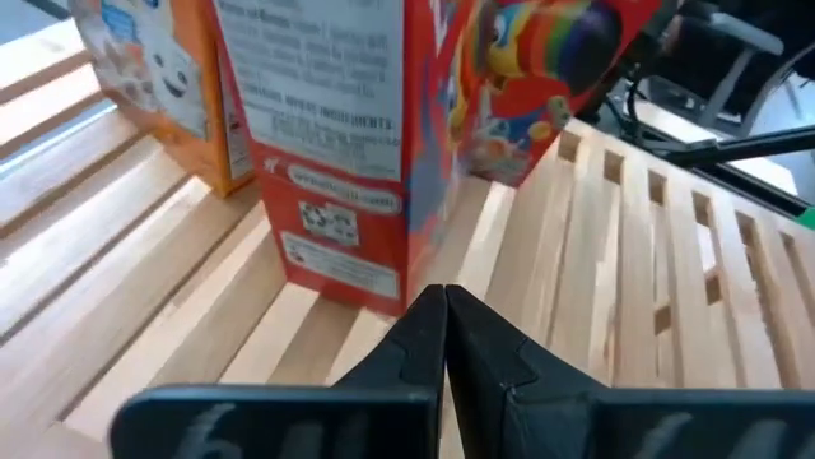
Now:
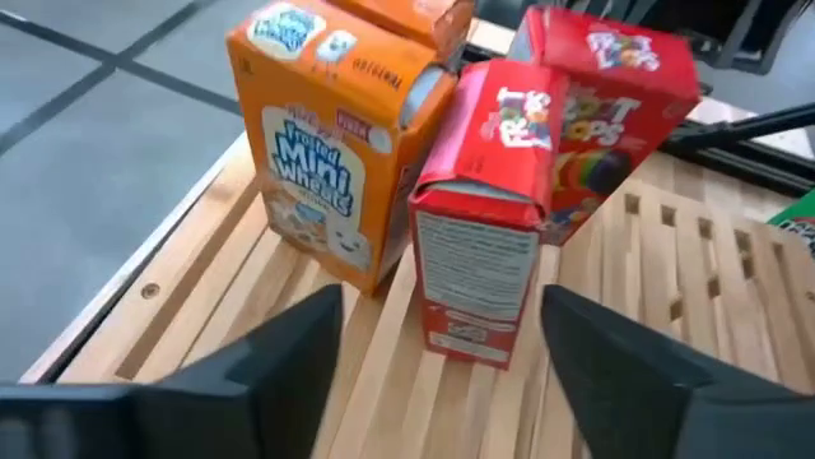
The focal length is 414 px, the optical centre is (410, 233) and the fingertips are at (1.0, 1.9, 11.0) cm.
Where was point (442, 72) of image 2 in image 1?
out of view
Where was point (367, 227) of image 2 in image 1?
[182, 25]
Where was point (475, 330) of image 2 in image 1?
[340, 217]
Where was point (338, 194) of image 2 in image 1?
out of view
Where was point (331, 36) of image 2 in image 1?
out of view
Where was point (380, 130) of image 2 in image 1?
out of view
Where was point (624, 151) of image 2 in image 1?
[612, 5]
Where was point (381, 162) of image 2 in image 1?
out of view
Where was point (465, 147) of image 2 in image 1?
out of view
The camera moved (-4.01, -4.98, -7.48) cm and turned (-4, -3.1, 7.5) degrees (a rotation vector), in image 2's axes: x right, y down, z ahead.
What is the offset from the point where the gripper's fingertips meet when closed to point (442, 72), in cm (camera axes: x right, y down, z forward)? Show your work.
Match in image 1: out of view, so can't triangulate
Depth ≈ 13.9 cm
Right of the camera = (x - centre x) · depth / focal length = (442 - 410) · 13.9 / 414 = 1.1 cm
Down from the camera = (y - centre y) · depth / focal length = (72 - 233) · 13.9 / 414 = -5.4 cm
From the fingertips = (right, down, depth) - fingertips = (1.1, -5.4, 13.9) - (1.0, 1.9, 11.0) = (0.1, -7.3, 2.9) cm
Between the fingers? no
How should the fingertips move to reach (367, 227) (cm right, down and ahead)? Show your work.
Match in image 1: (182, 25)
Lens distortion: small
Corrected for the turn = (182, 25) rotated by (4, 3.1, -7.5) degrees = (176, 25)
Disparity in y = 25 - 227 = -202 px
Pixels from centre = 25 - 233 = -208 px
Depth = (focal length · move down - pixels from centre · move ahead) / disparity = (414 · (-4.98) - (-208) · (-7.48)) / (-202) = (-2061.72 - 1555.84) / (-202) = -3617.56 / (-202) = 17.9 cm
Right of the camera = (x - centre x) · depth / focal length = (367 - 410) · 17.9 / 414 = -1.9 cm
Down from the camera = (y - centre y) · depth / focal length = (227 - 233) · 17.9 / 414 = -0.3 cm
From the fingertips = (right, down, depth) - fingertips = (-1.9, -0.3, 17.9) - (1.0, 1.9, 11.0) = (-2.9, -2.2, 6.9) cm
Between the fingers? no
